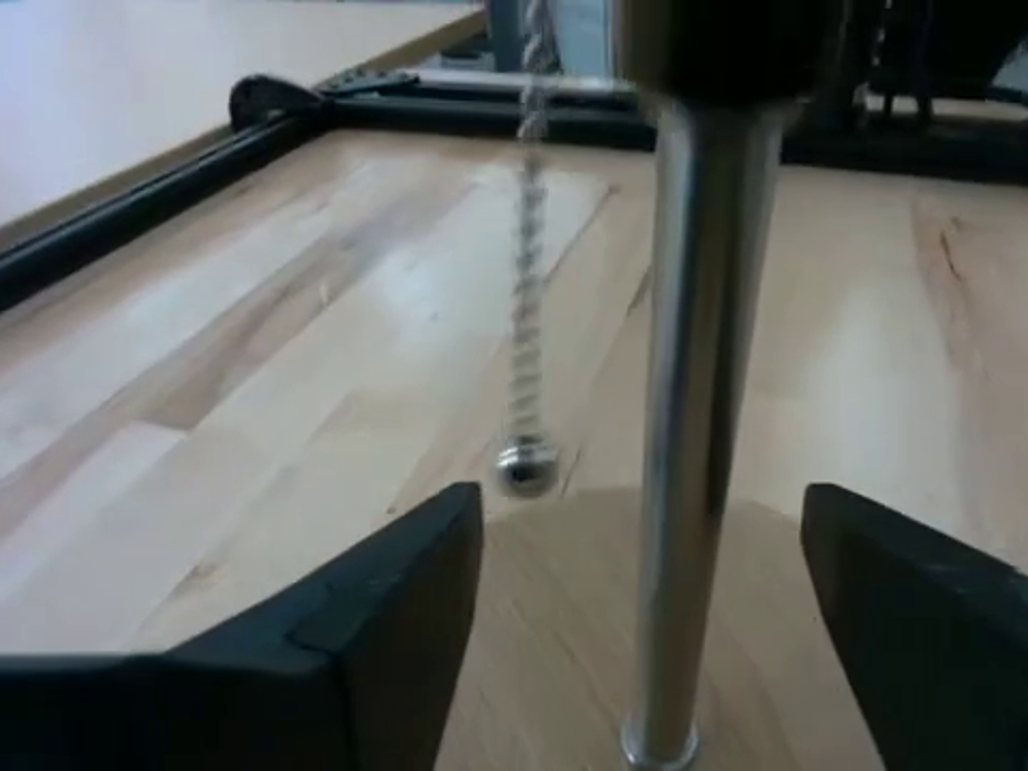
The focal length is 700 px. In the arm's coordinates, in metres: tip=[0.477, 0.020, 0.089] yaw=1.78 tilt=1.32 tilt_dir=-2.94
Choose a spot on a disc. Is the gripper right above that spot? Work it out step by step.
Disc: at (545, 684)
Where the gripper would land: (646, 512)
Offset right in the picture ~ -0.019 m
Offset up in the picture ~ 0.026 m (as if seen from straight overhead; perspective puts the point's pixel below the landing spot)
Picture right, in the arm's axes = (cos(yaw), sin(yaw)) = (cos(1.78), sin(1.78)) = (-0.208, 0.978)
Picture up, in the arm's axes = (-sin(yaw), cos(yaw)) = (-0.978, -0.208)
Move = offset right * picture right + offset up * picture up = -0.019 * (-0.208, 0.978) + 0.026 * (-0.978, -0.208) = (-0.021, -0.024) m
New position = tip + move = (0.477, 0.020) + (-0.021, -0.024) = (0.456, -0.004) m
Length of the move = sqrt((-0.021)**2 + (-0.024)**2) = 0.032 m
Lined up (within 0.02 m)? 0.032 >= 0.02, so no
